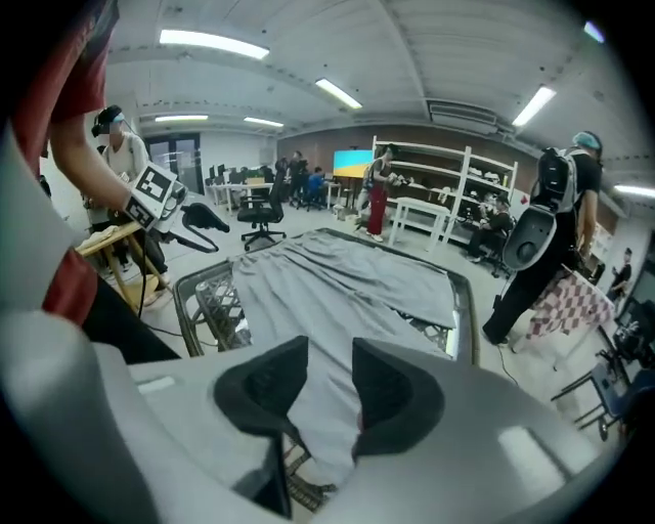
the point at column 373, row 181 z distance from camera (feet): 7
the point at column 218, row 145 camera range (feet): 12
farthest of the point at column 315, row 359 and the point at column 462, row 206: point at column 462, row 206
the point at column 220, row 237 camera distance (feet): 7
